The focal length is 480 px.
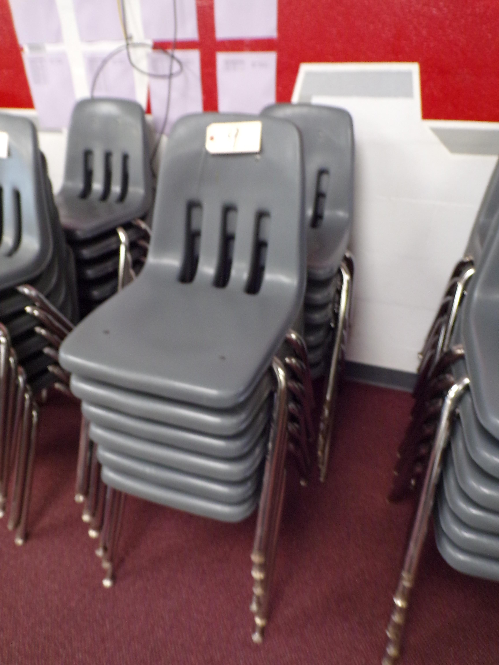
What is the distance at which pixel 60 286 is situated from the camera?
1.32 meters

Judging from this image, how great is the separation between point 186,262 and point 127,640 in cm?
88

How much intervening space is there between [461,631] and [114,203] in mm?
1569

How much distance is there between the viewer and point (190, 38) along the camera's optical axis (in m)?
1.54

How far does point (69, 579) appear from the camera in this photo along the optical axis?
1208 millimetres

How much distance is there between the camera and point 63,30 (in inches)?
66.3

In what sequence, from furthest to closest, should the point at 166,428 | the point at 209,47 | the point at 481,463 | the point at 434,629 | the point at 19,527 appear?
the point at 209,47
the point at 19,527
the point at 434,629
the point at 166,428
the point at 481,463

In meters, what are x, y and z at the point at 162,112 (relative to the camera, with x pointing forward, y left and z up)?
(1.71, 0.31, 0.78)

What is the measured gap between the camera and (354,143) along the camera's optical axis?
4.75 ft

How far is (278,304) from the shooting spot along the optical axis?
105 centimetres

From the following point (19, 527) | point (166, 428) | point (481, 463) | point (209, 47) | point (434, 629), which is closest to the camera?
point (481, 463)

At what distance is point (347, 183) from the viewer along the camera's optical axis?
1.39 meters

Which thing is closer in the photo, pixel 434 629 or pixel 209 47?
pixel 434 629

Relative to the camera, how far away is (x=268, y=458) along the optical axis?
959 mm

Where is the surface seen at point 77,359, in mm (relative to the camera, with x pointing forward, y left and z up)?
(870, 312, -49)

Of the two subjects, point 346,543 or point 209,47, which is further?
point 209,47

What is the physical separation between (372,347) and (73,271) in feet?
3.59

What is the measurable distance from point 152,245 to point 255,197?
29cm

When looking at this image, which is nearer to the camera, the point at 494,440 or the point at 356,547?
the point at 494,440

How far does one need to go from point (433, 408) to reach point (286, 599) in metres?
0.59

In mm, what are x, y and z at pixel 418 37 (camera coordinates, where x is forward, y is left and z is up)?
(1308, -461, 805)

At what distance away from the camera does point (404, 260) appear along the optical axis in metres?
1.62

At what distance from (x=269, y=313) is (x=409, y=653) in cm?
80
